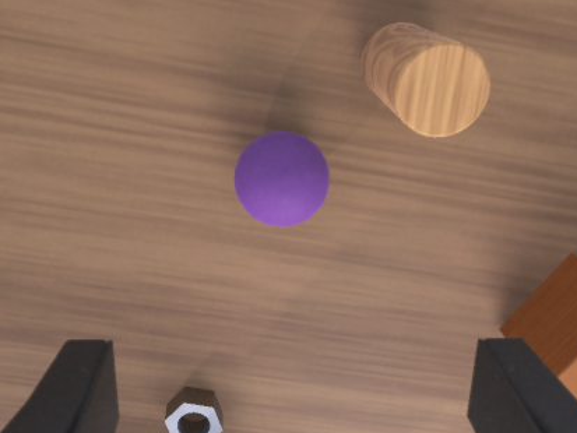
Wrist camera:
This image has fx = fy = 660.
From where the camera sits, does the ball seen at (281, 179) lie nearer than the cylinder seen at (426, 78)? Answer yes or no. no
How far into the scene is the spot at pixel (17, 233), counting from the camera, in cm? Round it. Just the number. 30
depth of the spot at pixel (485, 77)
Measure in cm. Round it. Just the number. 22
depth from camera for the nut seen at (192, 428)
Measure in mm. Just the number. 336
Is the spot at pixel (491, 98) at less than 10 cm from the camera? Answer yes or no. no
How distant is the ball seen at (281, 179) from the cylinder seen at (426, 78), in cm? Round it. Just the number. 7
